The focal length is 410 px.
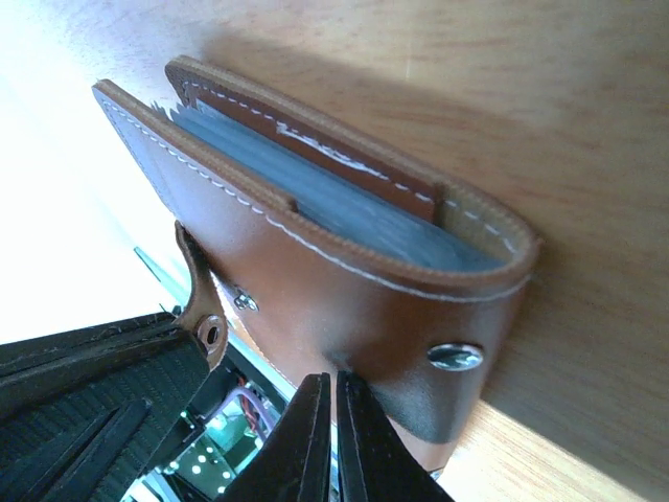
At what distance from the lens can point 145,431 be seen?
0.09 metres

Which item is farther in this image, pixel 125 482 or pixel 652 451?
pixel 125 482

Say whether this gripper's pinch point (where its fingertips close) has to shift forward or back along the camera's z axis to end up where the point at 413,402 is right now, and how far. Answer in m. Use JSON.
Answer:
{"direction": "back", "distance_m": 0.024}

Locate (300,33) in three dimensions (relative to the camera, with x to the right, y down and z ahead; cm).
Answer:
(-0.4, -2.5, 4.8)

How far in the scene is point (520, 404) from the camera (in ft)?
0.22

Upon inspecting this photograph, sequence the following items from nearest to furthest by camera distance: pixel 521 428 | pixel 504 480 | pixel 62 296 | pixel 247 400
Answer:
pixel 521 428 < pixel 504 480 < pixel 247 400 < pixel 62 296

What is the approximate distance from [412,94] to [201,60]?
0.05m

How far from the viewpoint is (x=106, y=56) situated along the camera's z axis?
4.79 inches

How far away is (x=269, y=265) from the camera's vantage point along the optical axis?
72mm

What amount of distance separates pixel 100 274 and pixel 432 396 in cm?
71.1

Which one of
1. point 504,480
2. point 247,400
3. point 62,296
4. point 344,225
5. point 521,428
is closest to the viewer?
point 344,225

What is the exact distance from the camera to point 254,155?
62 mm

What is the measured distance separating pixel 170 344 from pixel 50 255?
2.095 feet

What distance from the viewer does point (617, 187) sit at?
3.3cm

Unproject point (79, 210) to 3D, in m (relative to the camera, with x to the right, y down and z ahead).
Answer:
(-0.377, -0.056, 0.610)

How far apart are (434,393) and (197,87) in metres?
0.06

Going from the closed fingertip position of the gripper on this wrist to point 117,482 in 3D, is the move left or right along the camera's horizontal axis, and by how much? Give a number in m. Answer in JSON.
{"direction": "left", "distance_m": 0.047}

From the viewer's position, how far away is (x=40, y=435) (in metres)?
0.07

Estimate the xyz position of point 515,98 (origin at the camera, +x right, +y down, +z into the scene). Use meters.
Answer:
(0.015, -0.012, 0.034)

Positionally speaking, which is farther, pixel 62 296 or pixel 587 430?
pixel 62 296

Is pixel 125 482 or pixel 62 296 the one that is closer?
pixel 125 482

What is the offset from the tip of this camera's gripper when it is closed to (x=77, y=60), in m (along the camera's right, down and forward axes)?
(-0.095, -0.104, 0.056)

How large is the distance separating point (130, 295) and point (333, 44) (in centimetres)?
75.1

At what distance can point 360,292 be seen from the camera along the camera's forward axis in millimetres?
53

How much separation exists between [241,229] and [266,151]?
14 mm

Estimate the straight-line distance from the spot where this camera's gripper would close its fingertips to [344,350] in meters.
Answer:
0.02

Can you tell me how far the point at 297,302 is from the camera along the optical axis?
0.08m
